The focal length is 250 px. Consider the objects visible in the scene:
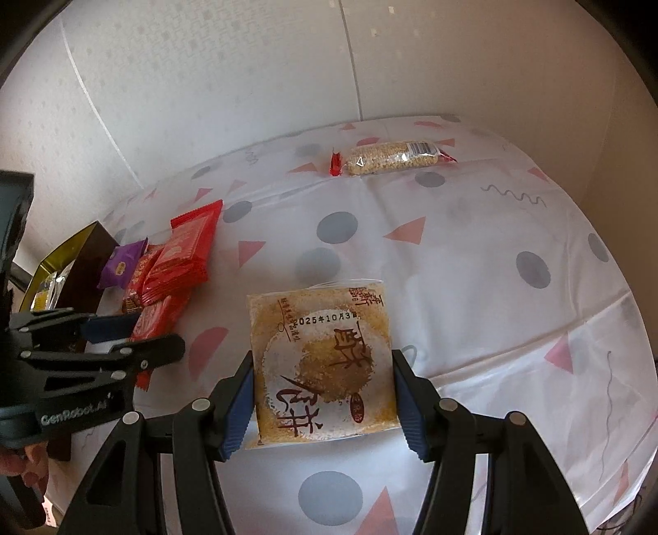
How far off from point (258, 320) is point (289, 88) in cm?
30.2

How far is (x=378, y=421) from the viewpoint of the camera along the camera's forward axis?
0.087 meters

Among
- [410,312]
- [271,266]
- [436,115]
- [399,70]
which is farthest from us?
[436,115]

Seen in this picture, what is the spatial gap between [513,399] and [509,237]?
4.38 inches

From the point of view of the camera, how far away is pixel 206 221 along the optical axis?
19.7 centimetres

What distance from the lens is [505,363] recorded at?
0.098 m

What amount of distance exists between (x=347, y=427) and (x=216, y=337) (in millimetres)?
98

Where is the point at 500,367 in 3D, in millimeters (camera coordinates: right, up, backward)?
(87, -42, -98)

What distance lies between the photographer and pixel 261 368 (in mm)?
95

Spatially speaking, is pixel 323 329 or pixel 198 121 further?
pixel 198 121

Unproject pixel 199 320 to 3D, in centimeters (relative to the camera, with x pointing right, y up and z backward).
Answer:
(-8.4, -2.6, -15.5)

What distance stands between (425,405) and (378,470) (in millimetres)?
44

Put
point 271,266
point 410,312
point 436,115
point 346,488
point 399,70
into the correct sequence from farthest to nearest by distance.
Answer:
point 436,115 > point 399,70 > point 271,266 > point 410,312 > point 346,488

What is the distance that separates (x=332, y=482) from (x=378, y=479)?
20mm

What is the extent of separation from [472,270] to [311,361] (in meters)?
0.109

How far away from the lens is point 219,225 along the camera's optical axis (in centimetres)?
21.5

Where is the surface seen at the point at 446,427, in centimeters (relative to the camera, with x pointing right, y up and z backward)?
(3.7, -4.4, -6.1)

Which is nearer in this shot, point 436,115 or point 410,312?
point 410,312

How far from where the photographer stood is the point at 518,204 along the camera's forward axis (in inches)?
6.20

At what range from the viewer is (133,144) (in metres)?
0.271

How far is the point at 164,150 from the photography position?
295 mm

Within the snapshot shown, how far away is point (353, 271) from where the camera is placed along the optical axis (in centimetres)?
15.2
